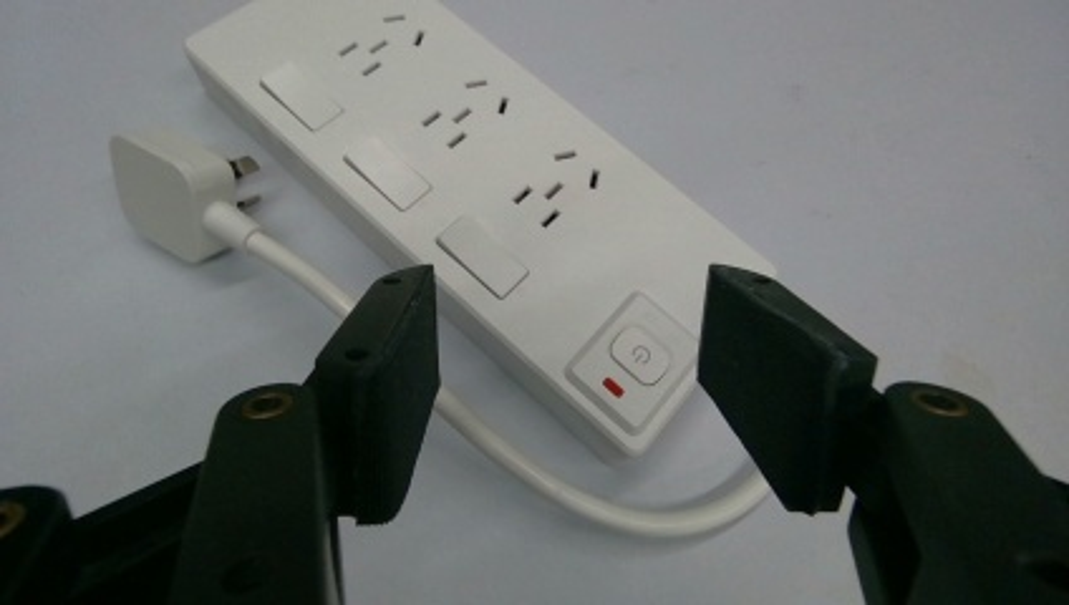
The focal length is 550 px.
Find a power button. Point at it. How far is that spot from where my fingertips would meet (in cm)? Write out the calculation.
Where the fingertips would meet: pixel (583, 312), depth ≈ 11.2 cm
Power button: pixel (641, 351), depth ≈ 16.8 cm
Forward = object depth - fingertip depth = 16.8 - 11.2 = 5.6 cm
Right of the fingertips ≈ 2.3 cm
Down from the fingertips ≈ 1.3 cm
Total distance = √(forward² + right² + down²) = √(5.6² + 2.3² + 1.3²) = 6.2 cm
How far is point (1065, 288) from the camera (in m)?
0.229
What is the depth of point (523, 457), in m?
0.157
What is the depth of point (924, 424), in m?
0.067
